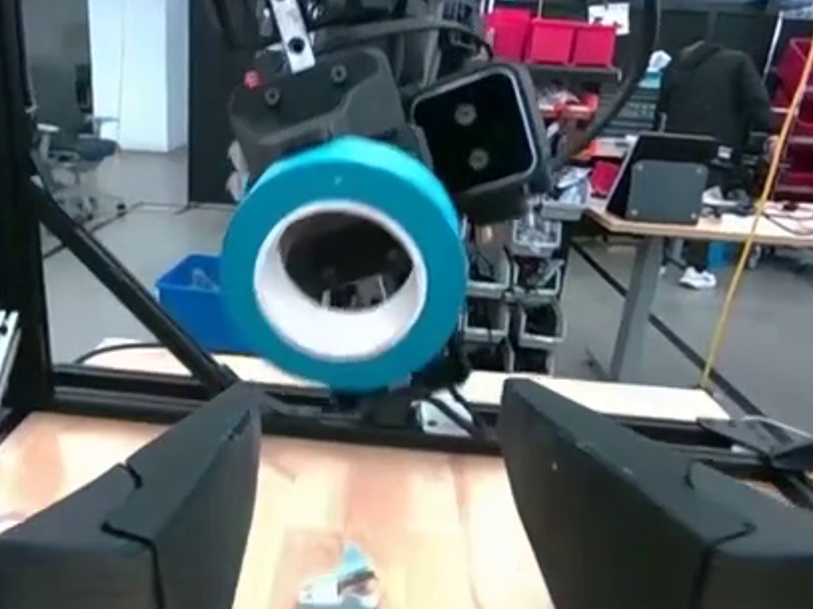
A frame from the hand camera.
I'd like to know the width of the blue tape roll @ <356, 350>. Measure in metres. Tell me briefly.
The blue tape roll @ <356, 350> is approximately 0.061 metres in width.
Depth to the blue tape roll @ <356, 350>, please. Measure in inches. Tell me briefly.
From where the picture was taken, the blue tape roll @ <356, 350> is about 6.7 inches away.
